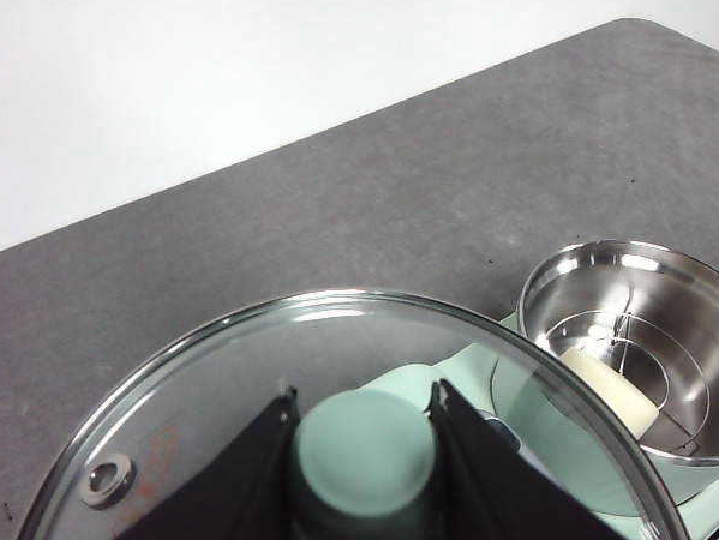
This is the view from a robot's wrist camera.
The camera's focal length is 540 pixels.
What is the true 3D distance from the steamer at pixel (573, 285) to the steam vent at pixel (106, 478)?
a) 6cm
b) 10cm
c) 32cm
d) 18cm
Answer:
c
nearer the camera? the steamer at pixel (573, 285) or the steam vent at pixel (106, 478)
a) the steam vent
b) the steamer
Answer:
a
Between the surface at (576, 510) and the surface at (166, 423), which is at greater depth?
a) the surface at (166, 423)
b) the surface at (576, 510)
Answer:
a
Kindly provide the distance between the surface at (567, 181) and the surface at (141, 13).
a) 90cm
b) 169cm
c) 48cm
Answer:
c
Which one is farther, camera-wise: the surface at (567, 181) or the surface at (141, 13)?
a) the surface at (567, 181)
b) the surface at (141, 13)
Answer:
a
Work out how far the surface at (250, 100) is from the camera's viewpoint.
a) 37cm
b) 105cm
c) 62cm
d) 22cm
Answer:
c
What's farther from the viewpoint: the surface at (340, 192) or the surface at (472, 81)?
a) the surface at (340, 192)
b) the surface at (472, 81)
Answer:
b
